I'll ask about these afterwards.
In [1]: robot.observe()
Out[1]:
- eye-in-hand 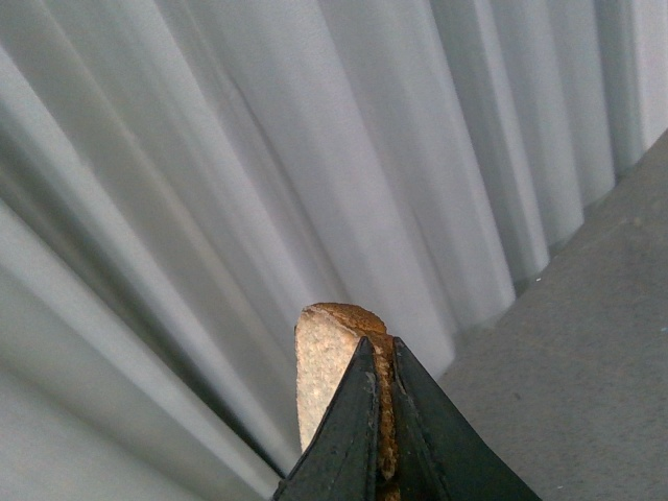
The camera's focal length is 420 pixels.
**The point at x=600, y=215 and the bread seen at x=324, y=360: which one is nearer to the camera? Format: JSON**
{"answer": "bread seen at x=324, y=360"}

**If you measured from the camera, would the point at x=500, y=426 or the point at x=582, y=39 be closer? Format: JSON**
{"answer": "point at x=500, y=426"}

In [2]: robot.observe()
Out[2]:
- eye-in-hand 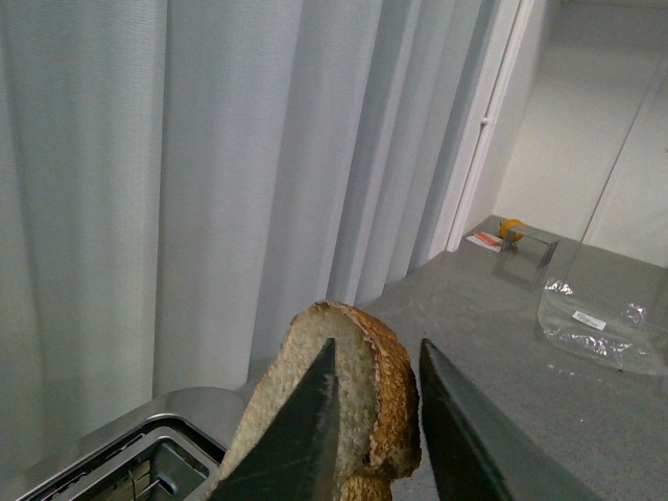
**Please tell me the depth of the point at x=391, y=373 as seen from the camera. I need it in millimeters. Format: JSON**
{"answer_mm": 95}

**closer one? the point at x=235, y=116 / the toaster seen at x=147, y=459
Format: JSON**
{"answer": "toaster seen at x=147, y=459"}

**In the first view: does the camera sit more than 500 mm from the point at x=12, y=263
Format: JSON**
{"answer": false}

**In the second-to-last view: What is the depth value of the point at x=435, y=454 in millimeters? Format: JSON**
{"answer_mm": 65}

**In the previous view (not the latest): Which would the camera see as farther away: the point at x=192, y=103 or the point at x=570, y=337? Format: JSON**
{"answer": "point at x=570, y=337"}

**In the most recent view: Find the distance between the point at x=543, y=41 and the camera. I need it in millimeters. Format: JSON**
{"answer_mm": 1122}

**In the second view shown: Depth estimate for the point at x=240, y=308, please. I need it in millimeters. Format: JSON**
{"answer_mm": 459}

